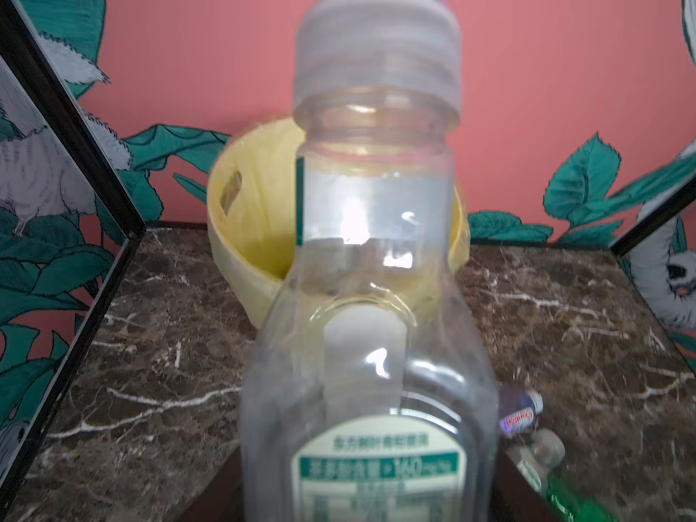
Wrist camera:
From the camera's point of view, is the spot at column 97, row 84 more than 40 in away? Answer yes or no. No
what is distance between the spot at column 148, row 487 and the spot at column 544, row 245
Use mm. 882 mm
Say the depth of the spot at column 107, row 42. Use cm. 41.3 cm
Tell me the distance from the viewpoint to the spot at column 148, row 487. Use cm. 39.7 cm
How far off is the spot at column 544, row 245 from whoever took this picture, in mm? 724 mm
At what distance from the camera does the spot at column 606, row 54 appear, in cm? 43.0 cm
